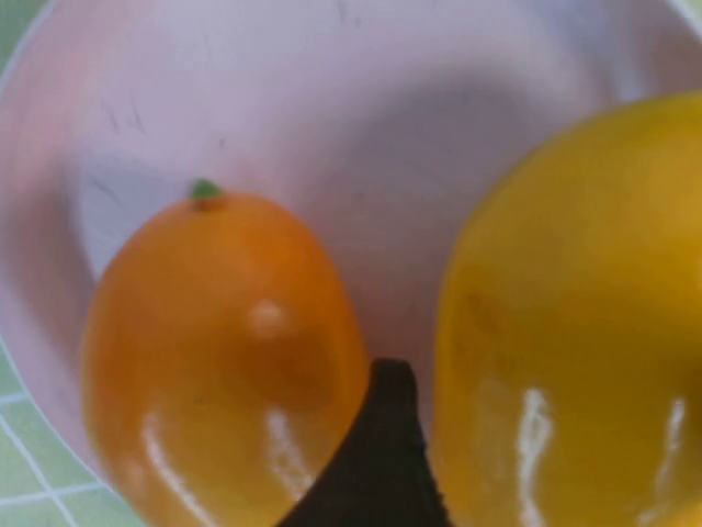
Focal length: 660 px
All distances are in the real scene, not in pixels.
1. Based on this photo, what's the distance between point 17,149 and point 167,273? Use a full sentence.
The Euclidean distance from point 17,149 to point 167,273 measures 2.5 in.
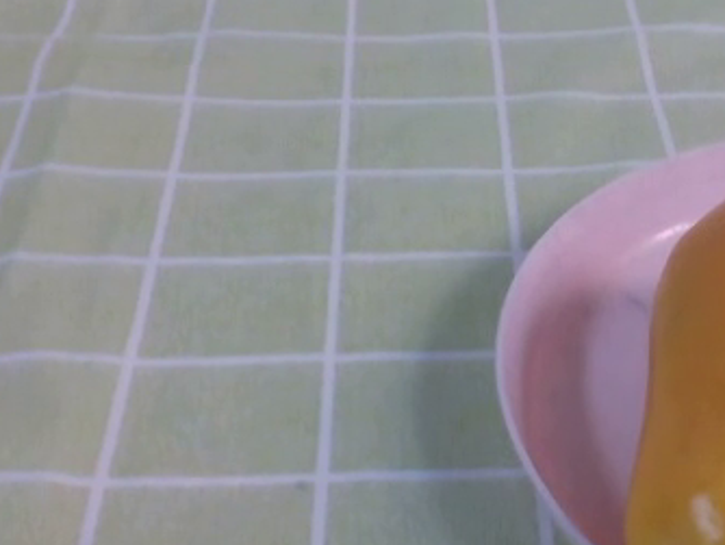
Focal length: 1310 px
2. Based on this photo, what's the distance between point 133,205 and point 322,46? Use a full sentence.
The Euclidean distance from point 133,205 to point 322,46 measures 4.1 in.
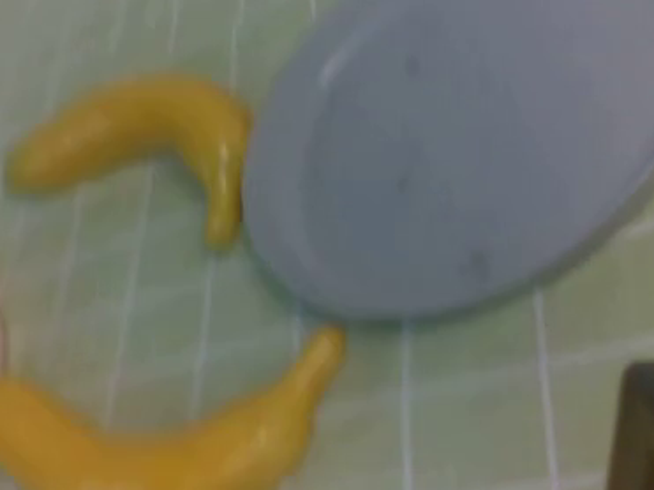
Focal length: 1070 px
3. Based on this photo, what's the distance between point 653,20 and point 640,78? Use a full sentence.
The Euclidean distance from point 653,20 to point 640,78 measures 1.1 in.
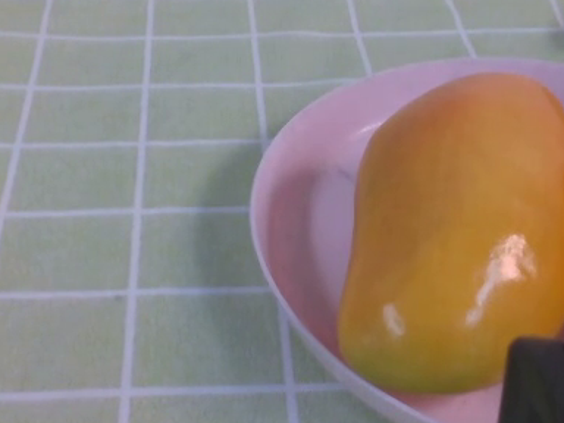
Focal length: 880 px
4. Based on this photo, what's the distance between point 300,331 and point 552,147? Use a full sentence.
The Euclidean distance from point 300,331 to point 552,147 measures 3.5 in.
